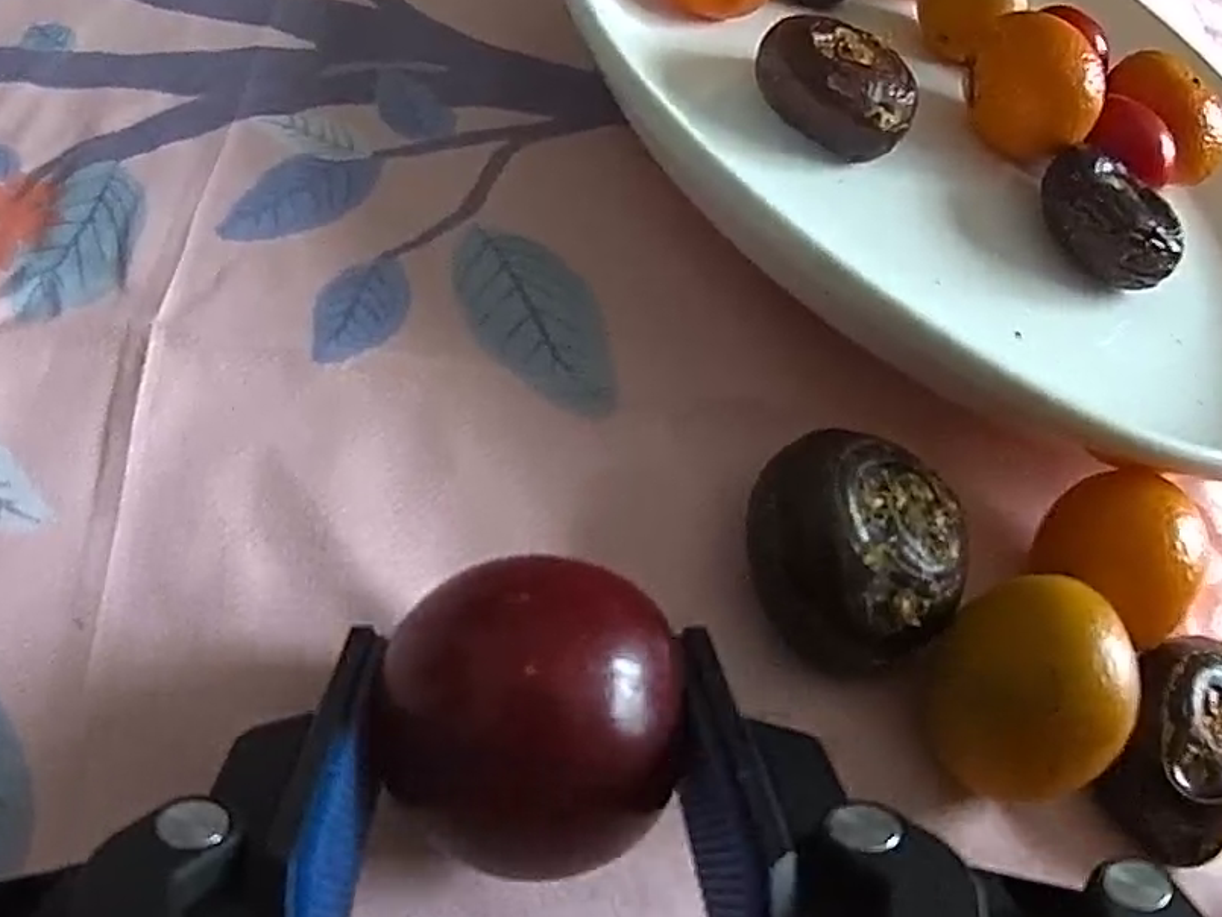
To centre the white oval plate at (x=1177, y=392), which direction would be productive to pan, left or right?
right
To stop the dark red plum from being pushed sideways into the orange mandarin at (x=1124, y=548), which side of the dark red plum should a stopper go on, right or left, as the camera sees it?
right
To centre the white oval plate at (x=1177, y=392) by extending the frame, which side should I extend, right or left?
right
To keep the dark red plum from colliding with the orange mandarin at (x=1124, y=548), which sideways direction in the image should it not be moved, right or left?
right
